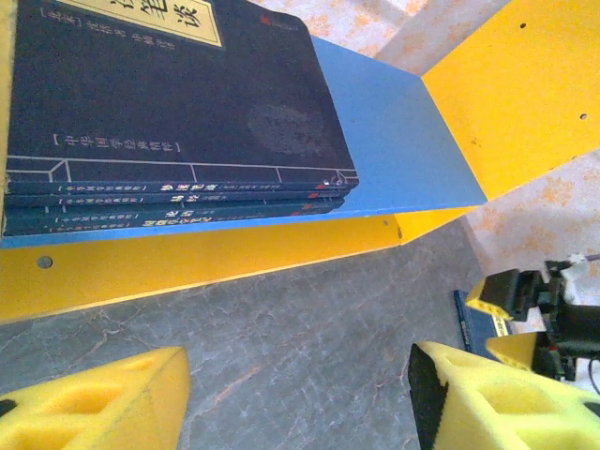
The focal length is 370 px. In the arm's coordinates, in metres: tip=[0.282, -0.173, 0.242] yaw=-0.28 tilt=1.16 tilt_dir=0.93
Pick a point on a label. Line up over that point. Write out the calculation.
Label: pixel (188, 19)
Going straight down, the gripper lands at: (203, 392)
Error right in the picture ≈ -0.043 m
Error up in the picture ≈ 0.181 m
Picture right, in the arm's axes = (cos(yaw), sin(yaw)) = (cos(-0.28), sin(-0.28)) = (0.961, -0.276)
Picture up, in the arm's axes = (-sin(yaw), cos(yaw)) = (0.276, 0.961)
Move = error right × picture right + error up × picture up = -0.043 × (0.961, -0.276) + 0.181 × (0.276, 0.961) = (0.009, 0.186) m
Target = tip + move = (0.282, -0.173) + (0.009, 0.186) = (0.291, 0.013) m
Length of the move = √(0.009² + 0.186²) = 0.186 m
Already lined up (within 0.02 m)? 0.186 ≥ 0.02, so no
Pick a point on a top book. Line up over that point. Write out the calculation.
Top book: pixel (151, 96)
Going straight down, the gripper lands at: (203, 392)
Error right in the picture ≈ -0.047 m
Error up in the picture ≈ 0.118 m
Picture right, in the arm's axes = (cos(yaw), sin(yaw)) = (cos(-0.28), sin(-0.28)) = (0.961, -0.276)
Picture up, in the arm's axes = (-sin(yaw), cos(yaw)) = (0.276, 0.961)
Move = error right × picture right + error up × picture up = -0.047 × (0.961, -0.276) + 0.118 × (0.276, 0.961) = (-0.013, 0.126) m
Target = tip + move = (0.282, -0.173) + (-0.013, 0.126) = (0.269, -0.047) m
Length of the move = √((-0.013)² + 0.126²) = 0.127 m
Already lined up (within 0.02 m)? 0.127 ≥ 0.02, so no
